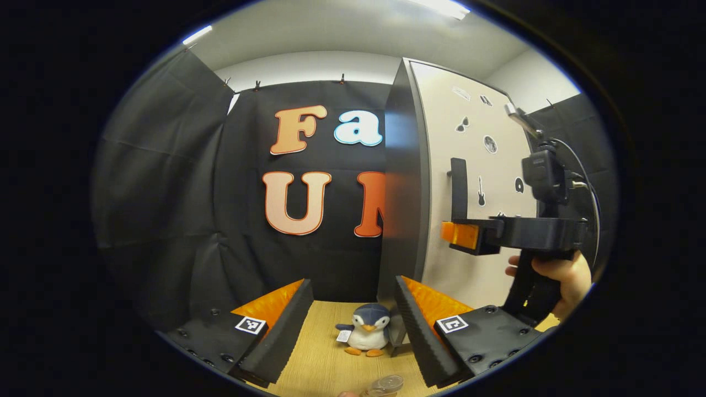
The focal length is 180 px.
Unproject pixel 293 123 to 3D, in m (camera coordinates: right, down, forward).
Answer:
(-0.280, -0.429, 0.742)

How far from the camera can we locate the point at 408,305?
9.6 centimetres

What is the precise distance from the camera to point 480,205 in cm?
26.4

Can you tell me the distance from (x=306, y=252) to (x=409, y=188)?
0.549 m

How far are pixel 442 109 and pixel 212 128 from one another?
1.011 meters

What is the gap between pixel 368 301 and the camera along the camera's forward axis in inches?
27.13

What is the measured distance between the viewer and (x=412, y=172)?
12.83 inches

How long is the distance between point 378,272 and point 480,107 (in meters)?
0.741

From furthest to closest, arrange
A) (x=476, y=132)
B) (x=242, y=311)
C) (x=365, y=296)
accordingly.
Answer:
(x=365, y=296), (x=476, y=132), (x=242, y=311)

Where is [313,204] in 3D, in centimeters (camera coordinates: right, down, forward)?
(-15.3, 1.5, 70.4)

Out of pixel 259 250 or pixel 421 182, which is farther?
pixel 259 250

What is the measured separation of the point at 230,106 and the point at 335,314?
1374 mm

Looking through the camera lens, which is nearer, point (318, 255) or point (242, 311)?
point (242, 311)

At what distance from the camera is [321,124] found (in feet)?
2.456

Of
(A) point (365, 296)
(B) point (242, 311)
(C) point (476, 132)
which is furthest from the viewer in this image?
(A) point (365, 296)

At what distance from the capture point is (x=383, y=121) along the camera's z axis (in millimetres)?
763

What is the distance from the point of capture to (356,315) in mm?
357

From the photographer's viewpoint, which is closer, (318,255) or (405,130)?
(405,130)

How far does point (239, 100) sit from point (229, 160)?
0.464 metres

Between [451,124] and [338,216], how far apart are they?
0.546 m

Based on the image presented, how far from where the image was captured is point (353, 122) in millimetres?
760

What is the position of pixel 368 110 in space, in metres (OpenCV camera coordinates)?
(0.085, -0.518, 0.773)

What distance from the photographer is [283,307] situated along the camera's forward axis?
93mm
